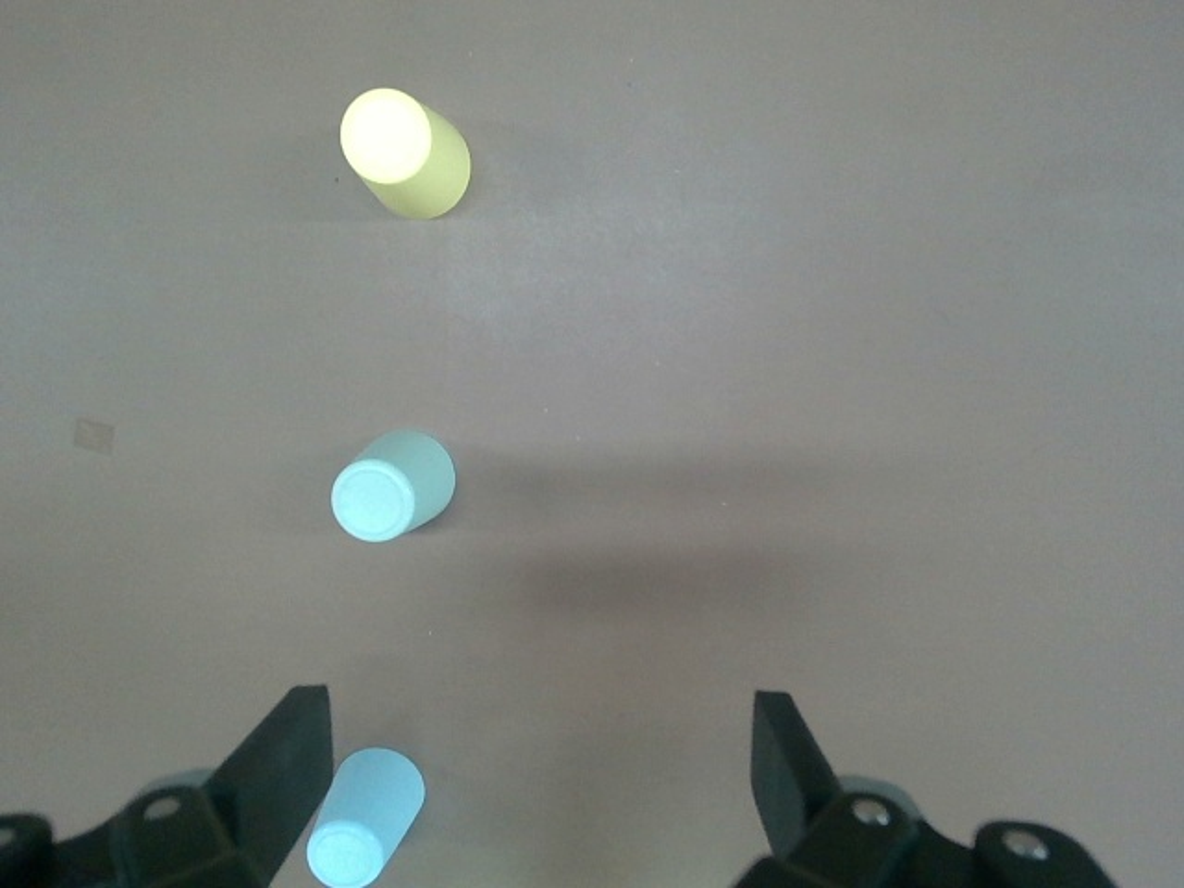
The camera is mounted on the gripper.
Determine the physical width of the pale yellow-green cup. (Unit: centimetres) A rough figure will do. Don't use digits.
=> Six centimetres
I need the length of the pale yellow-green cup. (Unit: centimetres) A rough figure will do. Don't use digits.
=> Ten centimetres
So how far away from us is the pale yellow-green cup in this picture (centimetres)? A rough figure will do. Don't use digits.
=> Forty-four centimetres
